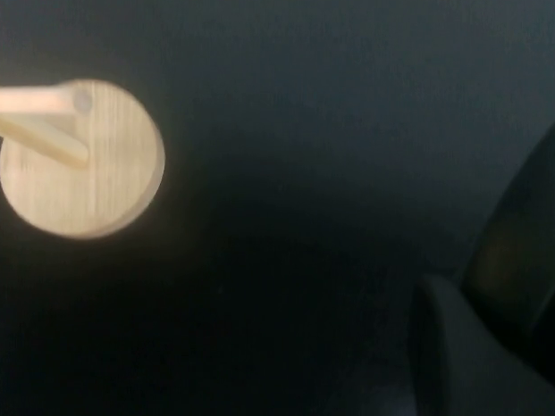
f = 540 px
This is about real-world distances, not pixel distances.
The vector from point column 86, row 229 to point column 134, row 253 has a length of 2.2 cm.
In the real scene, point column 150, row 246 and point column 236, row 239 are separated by 3.8 cm, point to point.
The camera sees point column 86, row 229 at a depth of 22.9 cm.
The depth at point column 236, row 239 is 23.2 cm.
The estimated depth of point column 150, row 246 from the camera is 23.5 cm.
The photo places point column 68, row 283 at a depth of 23.5 cm.
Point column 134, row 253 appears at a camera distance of 23.5 cm.
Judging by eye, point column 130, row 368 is 22.5 cm from the camera.
